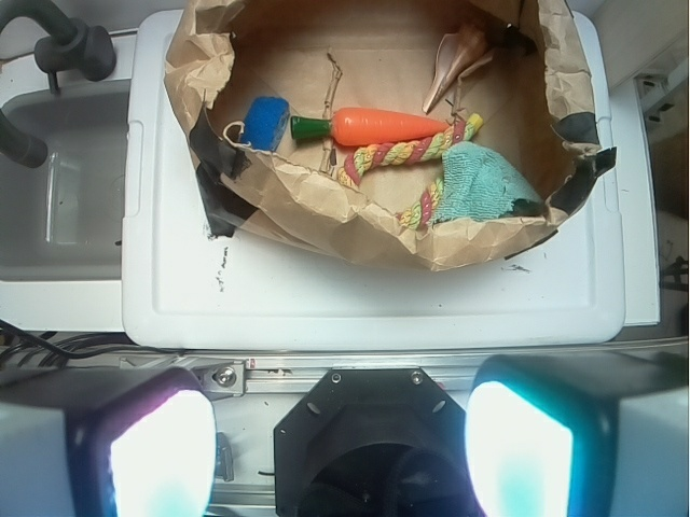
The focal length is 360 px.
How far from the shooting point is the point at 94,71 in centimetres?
29.6

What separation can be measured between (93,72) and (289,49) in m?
0.176

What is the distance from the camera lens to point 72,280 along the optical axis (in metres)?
0.302

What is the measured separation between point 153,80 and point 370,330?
0.277 metres

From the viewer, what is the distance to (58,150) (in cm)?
31.7

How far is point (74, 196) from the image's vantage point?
315 millimetres

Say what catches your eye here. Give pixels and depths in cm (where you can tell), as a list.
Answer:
- cloth (481, 183): 25.7 cm
- grey sink (65, 194): 31.5 cm
- paper bag (323, 210)

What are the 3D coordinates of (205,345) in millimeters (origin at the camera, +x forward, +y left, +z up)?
(278, 96, -64)

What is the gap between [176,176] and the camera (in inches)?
11.28

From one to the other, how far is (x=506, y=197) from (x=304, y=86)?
189 millimetres

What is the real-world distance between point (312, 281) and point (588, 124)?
20.2 cm

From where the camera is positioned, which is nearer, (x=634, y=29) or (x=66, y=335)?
(x=634, y=29)

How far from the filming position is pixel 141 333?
279 millimetres

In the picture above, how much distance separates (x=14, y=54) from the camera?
31.2 cm

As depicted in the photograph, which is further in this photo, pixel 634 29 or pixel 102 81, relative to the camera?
pixel 102 81

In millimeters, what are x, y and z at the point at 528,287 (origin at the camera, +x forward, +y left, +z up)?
(278, -160, -19)

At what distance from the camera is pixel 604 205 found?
0.280 metres
